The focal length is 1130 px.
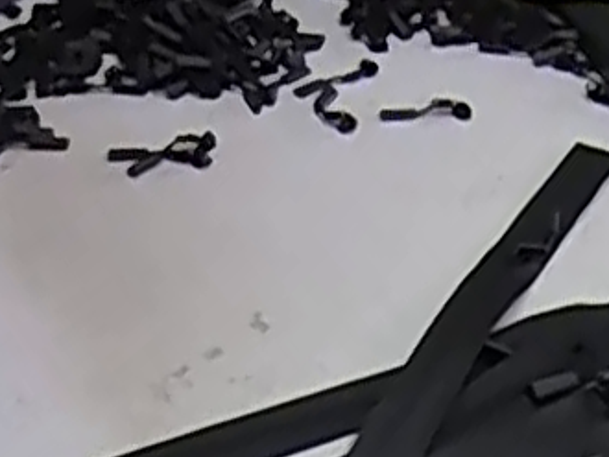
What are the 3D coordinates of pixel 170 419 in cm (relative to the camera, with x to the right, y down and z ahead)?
(-6.0, 8.6, 51.6)

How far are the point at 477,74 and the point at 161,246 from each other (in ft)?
0.887

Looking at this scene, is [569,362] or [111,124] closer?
[569,362]

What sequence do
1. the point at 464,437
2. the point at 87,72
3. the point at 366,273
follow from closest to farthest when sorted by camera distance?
the point at 464,437 < the point at 366,273 < the point at 87,72

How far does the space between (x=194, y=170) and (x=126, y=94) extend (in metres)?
0.094

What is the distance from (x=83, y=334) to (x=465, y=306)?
0.190 m

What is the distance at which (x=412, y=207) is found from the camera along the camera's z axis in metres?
0.638

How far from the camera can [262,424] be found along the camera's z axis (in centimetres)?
51.5

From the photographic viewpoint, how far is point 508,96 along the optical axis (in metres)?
0.738

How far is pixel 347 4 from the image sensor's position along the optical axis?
848 mm

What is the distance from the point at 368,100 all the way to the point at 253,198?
12.7cm

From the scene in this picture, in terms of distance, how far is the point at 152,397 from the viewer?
527mm

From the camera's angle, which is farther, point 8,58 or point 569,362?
point 8,58

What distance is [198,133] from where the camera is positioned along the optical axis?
0.689 meters

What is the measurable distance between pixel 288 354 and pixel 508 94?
0.923 ft

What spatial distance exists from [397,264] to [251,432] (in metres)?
0.132

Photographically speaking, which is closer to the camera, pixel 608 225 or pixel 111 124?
pixel 608 225

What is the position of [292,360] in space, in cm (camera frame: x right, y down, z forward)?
(-0.6, 6.3, 54.5)

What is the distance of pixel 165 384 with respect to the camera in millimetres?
533

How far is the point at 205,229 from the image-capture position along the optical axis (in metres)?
0.630

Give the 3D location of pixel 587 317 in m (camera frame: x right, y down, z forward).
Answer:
(0.142, 0.045, 0.563)

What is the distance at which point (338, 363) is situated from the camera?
0.537m

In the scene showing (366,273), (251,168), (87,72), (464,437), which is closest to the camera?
(464,437)
